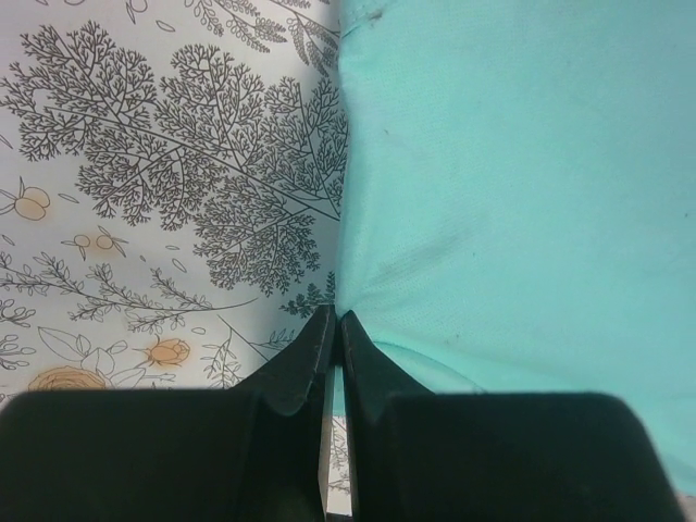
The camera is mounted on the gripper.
> So how far away from us is the point at (252, 179) in this picture (inches)? Tell me briefly.
The point at (252, 179) sits about 7.5 inches away.
> Range to the point at (24, 303) (inches)? Tell me briefly.
7.6 inches, roughly.
> How far does the camera sit from the point at (508, 271) (inches)? Tell me briefly.
Looks like 9.1 inches.
